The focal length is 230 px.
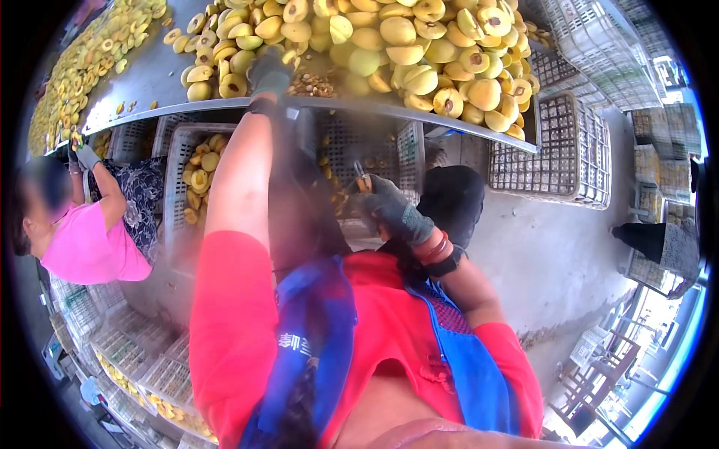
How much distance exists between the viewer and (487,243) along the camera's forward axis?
3.396 feet

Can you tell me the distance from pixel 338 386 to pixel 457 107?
54.0cm

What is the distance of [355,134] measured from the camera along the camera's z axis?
87.1 cm

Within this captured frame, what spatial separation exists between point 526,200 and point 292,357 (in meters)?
1.214

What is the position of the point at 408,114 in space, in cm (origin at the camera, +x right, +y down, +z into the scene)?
(9.4, -20.9, 43.8)

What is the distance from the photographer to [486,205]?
0.996 meters

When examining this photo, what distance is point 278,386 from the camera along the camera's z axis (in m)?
0.136

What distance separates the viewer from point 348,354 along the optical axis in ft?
0.631

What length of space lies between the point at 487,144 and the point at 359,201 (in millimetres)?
860

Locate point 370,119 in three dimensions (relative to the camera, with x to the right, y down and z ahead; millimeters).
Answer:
(29, -381, 863)

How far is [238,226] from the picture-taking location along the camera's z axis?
0.799 feet

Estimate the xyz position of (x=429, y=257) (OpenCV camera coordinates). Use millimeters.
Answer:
(111, 71, 375)

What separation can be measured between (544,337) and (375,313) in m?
1.739

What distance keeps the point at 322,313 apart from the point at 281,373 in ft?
0.288

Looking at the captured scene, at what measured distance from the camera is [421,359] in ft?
0.694

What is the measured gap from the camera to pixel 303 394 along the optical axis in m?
0.141

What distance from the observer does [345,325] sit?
218 mm
